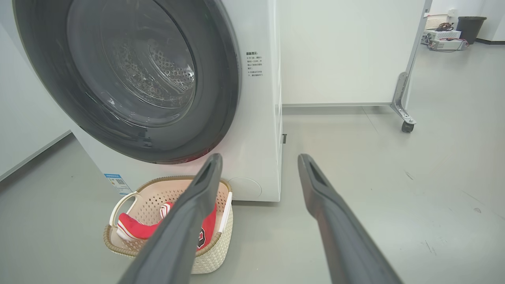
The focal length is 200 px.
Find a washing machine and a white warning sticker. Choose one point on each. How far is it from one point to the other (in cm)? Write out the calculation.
Washing machine: pixel (156, 68), depth ≈ 42.7 cm
White warning sticker: pixel (116, 182), depth ≈ 62.0 cm
Gap in the image plane ≈ 36.9 cm
Depth gap = 62.0 − 42.7 = 19.3 cm
Straight-line distance = √(gap in the image plane² + depth gap²) = √(36.9² + 19.3²) = 41.6 cm
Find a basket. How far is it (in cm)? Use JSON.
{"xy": [162, 190], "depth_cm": 56.2}
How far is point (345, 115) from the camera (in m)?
1.003
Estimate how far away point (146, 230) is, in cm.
41.3
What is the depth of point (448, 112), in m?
0.914
